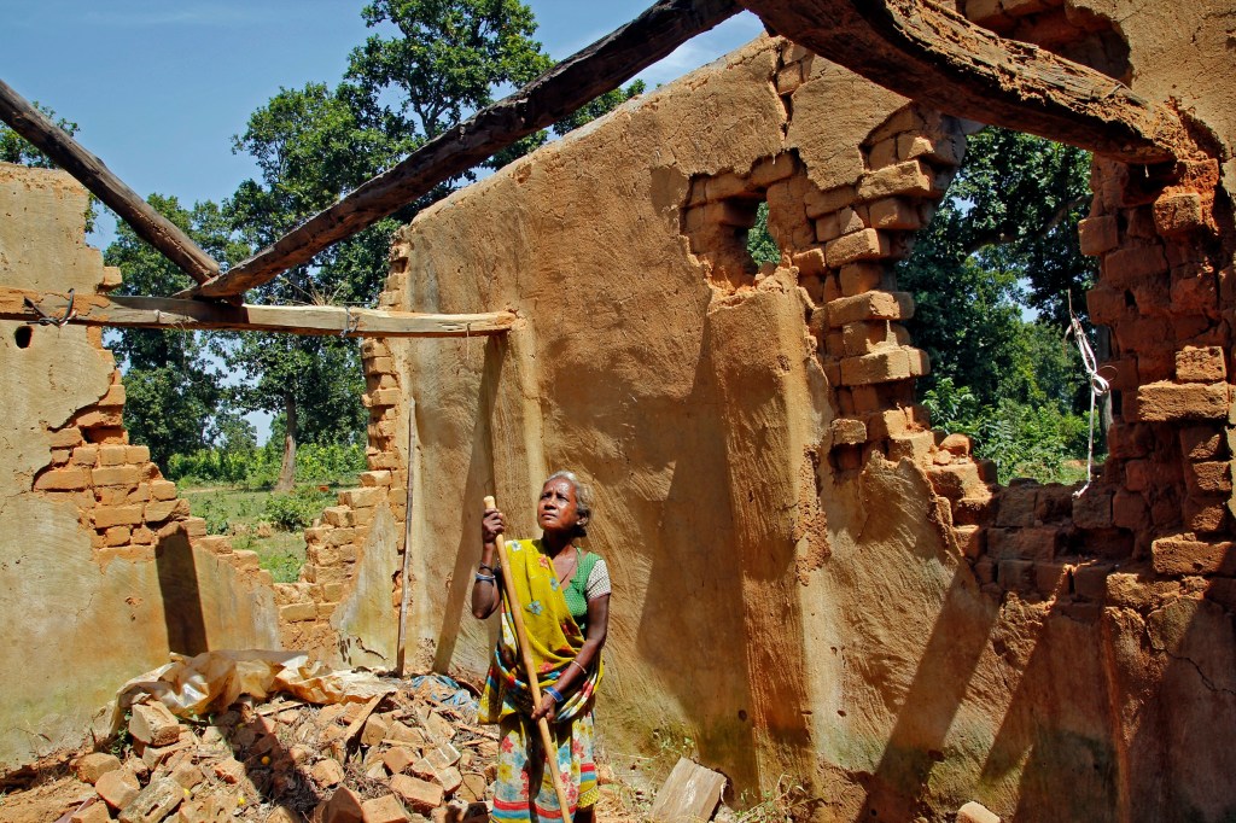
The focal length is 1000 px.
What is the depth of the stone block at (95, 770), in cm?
568.0
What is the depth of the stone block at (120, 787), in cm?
543.2
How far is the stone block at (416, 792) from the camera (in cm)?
536.7
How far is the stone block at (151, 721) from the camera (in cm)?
578.5
